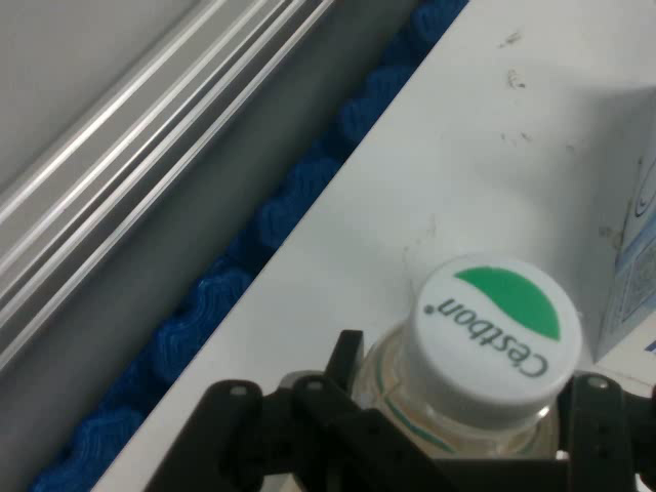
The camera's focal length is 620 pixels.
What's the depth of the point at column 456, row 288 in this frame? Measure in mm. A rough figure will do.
135

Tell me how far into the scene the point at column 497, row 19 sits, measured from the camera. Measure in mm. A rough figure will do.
436

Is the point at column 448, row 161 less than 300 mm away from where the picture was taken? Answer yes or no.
no

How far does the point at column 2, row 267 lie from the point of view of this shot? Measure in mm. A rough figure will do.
398

